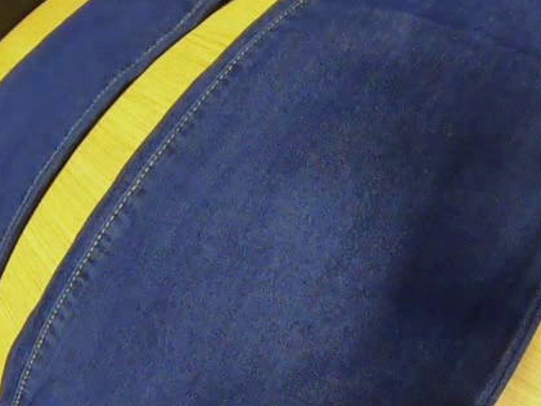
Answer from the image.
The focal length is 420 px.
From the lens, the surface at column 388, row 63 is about 18 cm away.
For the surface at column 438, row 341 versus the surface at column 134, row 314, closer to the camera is the surface at column 438, row 341.
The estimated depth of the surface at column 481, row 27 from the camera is 17 cm.
